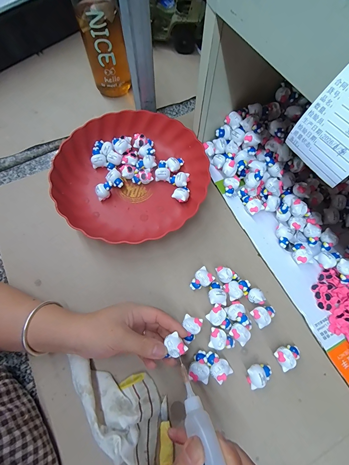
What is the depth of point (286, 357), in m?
0.298
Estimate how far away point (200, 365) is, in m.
0.293
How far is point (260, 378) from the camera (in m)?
0.289
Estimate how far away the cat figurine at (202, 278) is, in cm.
34.4
